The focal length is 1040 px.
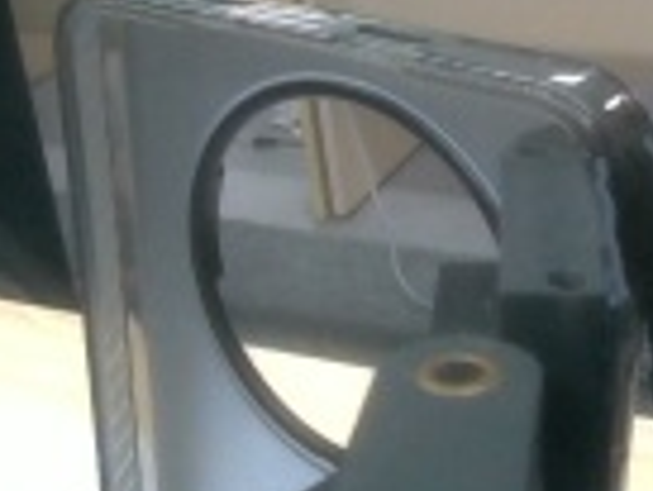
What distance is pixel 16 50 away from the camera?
4.976 feet

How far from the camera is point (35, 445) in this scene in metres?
0.503

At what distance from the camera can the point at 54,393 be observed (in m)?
0.564

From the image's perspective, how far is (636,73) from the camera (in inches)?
63.64

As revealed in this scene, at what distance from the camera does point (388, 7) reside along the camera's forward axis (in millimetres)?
1782

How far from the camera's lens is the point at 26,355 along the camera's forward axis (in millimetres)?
598

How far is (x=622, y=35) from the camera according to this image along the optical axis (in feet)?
5.234

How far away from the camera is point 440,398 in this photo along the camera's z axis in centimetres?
6.9

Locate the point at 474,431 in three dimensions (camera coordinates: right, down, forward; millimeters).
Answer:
(9, 12, 66)

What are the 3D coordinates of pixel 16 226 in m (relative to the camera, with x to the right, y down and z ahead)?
(-0.455, -0.035, 1.686)

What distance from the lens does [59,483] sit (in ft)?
1.571
